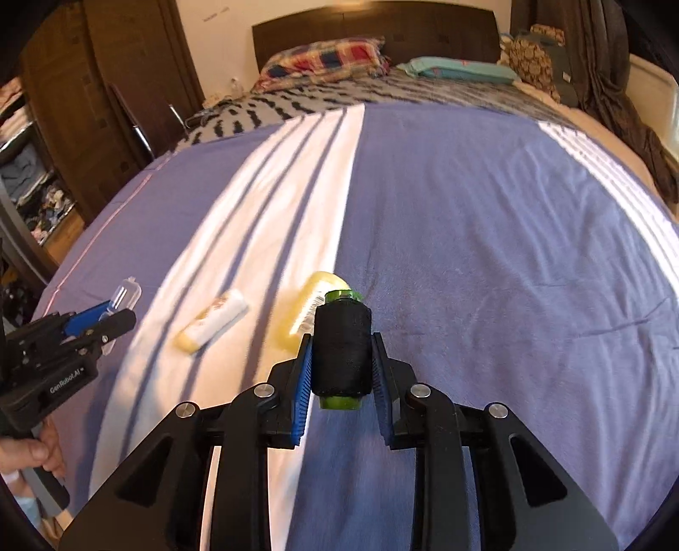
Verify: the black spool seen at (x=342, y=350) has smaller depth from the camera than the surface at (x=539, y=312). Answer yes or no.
Yes.
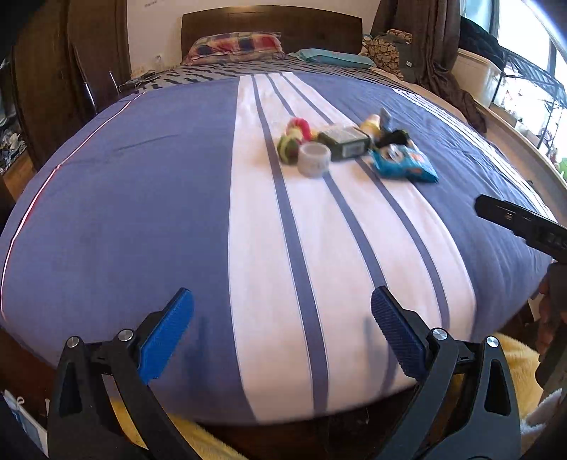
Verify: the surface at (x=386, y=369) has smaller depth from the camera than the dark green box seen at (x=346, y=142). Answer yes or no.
Yes.
